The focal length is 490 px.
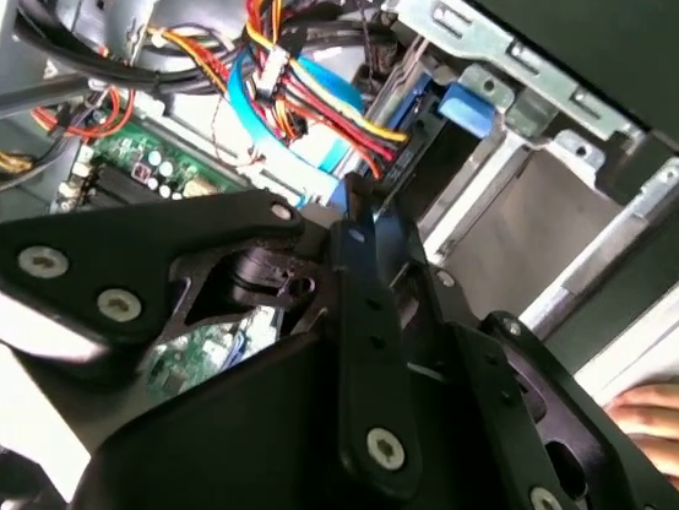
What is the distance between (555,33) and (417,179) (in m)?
0.059

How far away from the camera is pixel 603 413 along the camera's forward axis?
103mm

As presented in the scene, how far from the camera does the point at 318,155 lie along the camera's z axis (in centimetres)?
30.8

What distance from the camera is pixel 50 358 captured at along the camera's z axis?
6.6cm

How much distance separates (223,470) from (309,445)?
1.4cm

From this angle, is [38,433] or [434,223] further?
[434,223]

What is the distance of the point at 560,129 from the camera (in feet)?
0.484

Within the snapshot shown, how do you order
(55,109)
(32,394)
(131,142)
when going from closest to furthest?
(32,394) → (55,109) → (131,142)

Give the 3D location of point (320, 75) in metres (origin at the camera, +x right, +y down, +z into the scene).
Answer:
(-0.007, -0.071, 0.189)

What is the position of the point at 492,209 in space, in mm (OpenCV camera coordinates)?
(97, -29, 307)

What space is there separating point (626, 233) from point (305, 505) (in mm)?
132

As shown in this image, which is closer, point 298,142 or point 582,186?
point 582,186

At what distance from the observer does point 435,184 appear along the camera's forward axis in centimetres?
16.3

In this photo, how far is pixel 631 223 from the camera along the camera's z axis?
0.147 metres

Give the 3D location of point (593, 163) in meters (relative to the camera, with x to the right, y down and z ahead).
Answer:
(0.079, -0.028, 0.149)

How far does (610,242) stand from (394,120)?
3.10 inches

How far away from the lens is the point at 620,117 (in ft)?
0.436

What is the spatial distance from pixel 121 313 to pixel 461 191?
0.123 m

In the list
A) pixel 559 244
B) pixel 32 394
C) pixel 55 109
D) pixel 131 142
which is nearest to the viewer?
pixel 32 394

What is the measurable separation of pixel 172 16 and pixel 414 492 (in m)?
0.303

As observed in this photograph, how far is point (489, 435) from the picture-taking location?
0.076m

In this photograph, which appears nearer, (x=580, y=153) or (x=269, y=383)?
(x=269, y=383)

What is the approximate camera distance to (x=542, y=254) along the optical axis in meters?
0.222
